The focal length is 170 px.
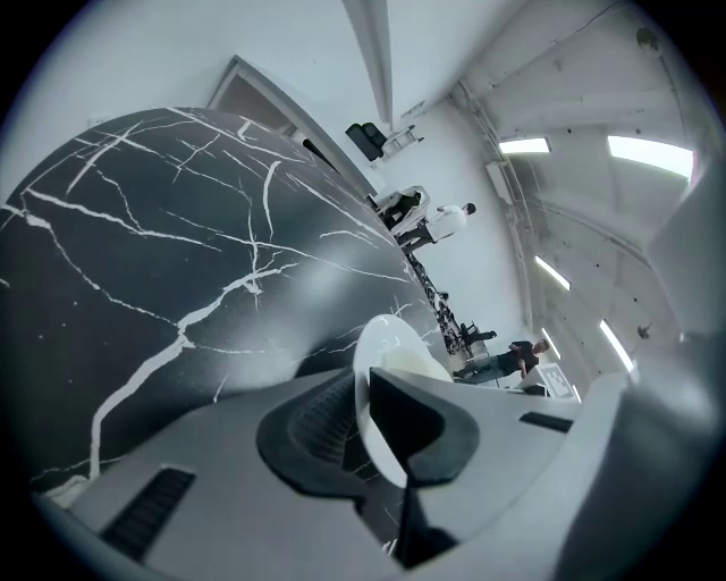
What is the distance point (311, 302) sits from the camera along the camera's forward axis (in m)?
0.159

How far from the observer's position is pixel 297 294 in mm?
150

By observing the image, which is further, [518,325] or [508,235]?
[518,325]

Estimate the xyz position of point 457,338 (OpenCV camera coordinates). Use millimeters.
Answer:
(2565, 1390, 4127)

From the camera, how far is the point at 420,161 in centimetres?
319.4

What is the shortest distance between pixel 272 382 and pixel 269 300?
0.202 ft

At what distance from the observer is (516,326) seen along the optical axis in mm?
5186

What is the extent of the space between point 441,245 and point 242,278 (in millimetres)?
4748

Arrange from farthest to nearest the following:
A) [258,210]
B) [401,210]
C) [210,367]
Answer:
[401,210] → [258,210] → [210,367]

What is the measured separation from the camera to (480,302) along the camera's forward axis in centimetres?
490.1

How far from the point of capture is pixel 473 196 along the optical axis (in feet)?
11.085

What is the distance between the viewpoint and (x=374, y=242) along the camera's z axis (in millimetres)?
400

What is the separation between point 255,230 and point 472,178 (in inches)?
185.64

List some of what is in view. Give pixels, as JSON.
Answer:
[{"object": "food", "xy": [410, 364]}]

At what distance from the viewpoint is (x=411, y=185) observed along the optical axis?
352.5 centimetres

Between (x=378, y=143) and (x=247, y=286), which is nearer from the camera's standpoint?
(x=247, y=286)

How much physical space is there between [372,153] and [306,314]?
2.162 metres

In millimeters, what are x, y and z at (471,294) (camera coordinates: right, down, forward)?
(3410, 235, 4799)
